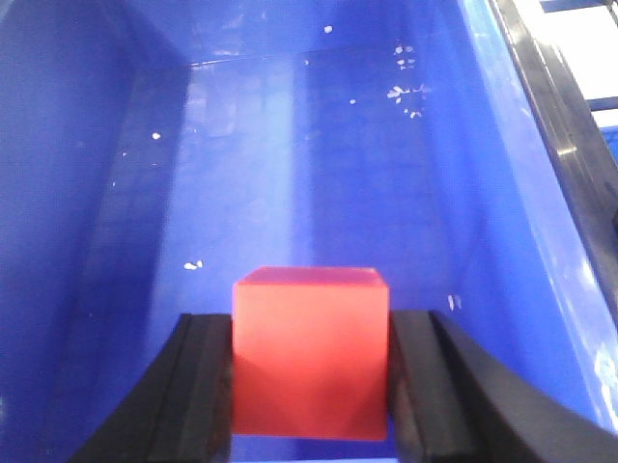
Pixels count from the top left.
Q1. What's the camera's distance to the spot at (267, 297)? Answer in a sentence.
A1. From the lens, the spot at (267, 297) is about 105 mm away.

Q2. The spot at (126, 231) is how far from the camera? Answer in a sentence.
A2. The camera sees the spot at (126, 231) at a depth of 438 mm.

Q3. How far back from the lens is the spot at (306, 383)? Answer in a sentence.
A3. The range from the camera to the spot at (306, 383) is 106 mm.

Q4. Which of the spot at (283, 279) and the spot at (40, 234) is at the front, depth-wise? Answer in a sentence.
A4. When the spot at (283, 279) and the spot at (40, 234) are compared by distance to the camera, the closer is the spot at (283, 279).

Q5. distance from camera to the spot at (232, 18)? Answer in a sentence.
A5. The image puts the spot at (232, 18) at a depth of 521 mm.

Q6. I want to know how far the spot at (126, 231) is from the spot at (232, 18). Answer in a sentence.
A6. distance from the spot at (126, 231) to the spot at (232, 18) is roughly 255 mm

